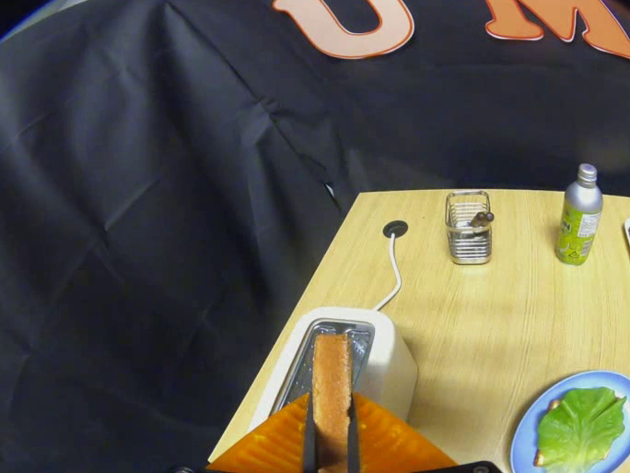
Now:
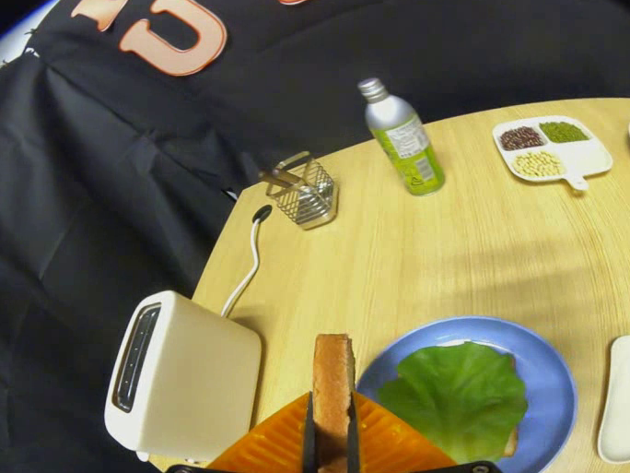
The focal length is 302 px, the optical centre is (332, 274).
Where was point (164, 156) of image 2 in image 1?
[276, 131]
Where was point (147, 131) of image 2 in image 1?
[265, 100]
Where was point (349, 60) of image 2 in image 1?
[518, 108]
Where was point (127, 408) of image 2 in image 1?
hidden
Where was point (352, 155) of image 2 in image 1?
[497, 201]
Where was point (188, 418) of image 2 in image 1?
hidden
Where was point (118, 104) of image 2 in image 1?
[241, 62]
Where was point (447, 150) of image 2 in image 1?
hidden
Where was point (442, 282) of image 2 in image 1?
[582, 341]
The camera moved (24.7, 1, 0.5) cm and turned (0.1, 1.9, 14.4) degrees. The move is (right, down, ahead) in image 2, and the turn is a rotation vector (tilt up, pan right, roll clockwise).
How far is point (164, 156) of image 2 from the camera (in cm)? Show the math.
Match in image 1: (276, 131)
Lens distortion: too large to triangulate
Depth by eye ≈ 85.9 cm
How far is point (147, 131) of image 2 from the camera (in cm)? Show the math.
Match in image 1: (265, 100)
Lens distortion: too large to triangulate
Depth by eye ≈ 78.3 cm
